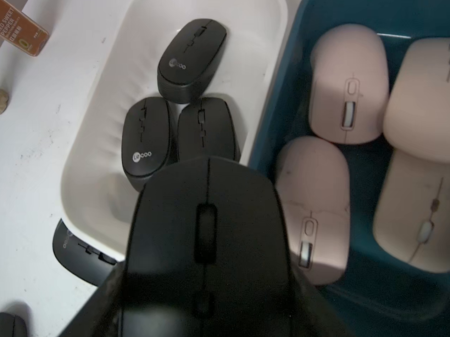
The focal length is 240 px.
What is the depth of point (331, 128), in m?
0.198
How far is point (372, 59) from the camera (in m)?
0.192
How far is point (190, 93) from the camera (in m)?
0.247
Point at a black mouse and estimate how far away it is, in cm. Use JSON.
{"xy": [188, 64], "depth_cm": 24.3}
